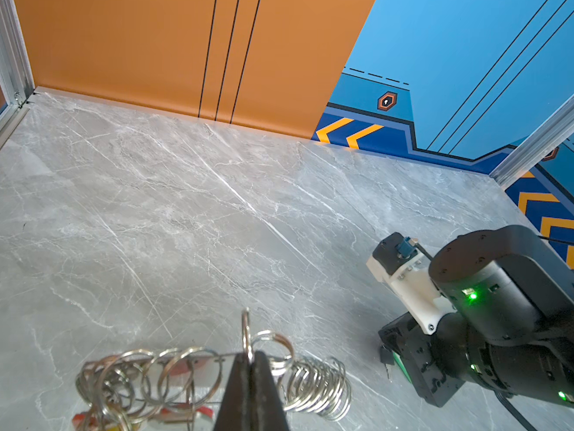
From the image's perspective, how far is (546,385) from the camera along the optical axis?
9.33 inches

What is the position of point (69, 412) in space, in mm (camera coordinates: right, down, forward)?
(-202, 171, 255)

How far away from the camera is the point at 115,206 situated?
15.64 inches

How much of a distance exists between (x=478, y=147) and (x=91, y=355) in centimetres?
96.4

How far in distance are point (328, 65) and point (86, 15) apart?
0.45 meters

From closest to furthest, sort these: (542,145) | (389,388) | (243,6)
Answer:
1. (389,388)
2. (243,6)
3. (542,145)

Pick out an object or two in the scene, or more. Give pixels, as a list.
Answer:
- keyring [318, 386]

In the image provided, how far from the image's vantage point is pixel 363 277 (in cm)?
48.8

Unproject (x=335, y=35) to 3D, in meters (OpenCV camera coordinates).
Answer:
(0.088, -0.321, 0.556)

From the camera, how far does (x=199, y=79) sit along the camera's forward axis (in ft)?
1.86

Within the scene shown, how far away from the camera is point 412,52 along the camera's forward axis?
0.62 metres

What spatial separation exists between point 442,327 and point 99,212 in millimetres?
433

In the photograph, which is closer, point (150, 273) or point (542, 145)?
point (150, 273)

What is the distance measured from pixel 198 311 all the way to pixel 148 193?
0.19 m

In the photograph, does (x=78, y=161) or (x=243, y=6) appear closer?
(x=78, y=161)

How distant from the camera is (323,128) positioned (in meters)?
0.71

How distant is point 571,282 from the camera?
22.4 cm

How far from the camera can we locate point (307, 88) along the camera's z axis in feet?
2.05
